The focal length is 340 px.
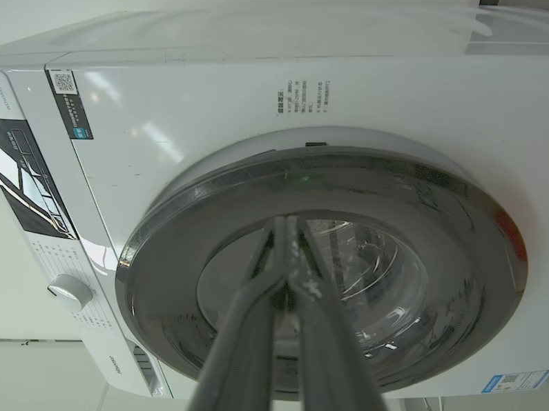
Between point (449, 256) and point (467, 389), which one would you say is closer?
point (449, 256)

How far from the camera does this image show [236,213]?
1.101 ft

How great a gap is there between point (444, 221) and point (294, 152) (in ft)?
0.569

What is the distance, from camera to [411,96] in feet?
1.049

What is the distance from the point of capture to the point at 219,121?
331 mm

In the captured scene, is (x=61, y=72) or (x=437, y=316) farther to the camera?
(x=437, y=316)

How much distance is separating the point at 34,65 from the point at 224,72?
0.173m

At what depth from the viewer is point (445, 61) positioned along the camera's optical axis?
0.997 ft

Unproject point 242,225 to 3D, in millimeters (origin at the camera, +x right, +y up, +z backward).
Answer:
(-35, -21, -357)

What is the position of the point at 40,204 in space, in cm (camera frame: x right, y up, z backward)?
(-27.6, 0.1, -39.9)

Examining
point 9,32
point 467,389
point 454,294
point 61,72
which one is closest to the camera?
point 61,72

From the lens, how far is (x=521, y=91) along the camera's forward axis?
32.0 centimetres

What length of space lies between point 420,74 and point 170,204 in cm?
26.0

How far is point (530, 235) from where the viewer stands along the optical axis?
0.425m

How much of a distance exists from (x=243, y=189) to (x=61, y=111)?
19.3 centimetres

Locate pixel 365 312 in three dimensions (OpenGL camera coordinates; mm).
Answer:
(149, -176, -552)

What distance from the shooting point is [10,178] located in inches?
14.84

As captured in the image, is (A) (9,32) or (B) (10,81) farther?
(A) (9,32)

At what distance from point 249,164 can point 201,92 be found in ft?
0.282

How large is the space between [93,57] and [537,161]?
0.469 m

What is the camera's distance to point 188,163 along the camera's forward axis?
1.174 feet

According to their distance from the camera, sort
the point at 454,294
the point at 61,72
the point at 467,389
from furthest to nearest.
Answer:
the point at 467,389
the point at 454,294
the point at 61,72

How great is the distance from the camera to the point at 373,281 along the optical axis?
1.755 feet
